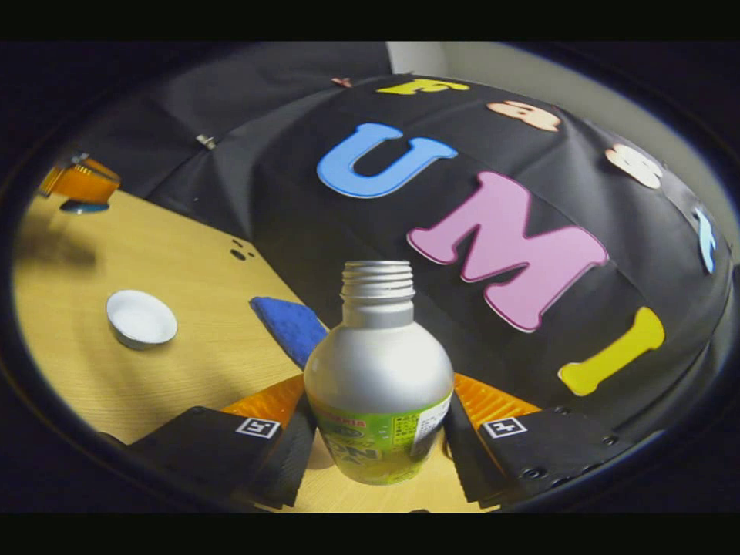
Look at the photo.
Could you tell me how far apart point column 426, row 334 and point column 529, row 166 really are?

62.7 centimetres

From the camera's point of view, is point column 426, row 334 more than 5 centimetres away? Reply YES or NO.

YES

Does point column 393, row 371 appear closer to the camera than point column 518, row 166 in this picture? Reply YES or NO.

YES

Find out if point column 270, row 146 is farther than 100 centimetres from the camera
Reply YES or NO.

NO

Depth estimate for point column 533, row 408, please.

7.9 centimetres

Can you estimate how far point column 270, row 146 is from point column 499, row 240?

71.6 centimetres

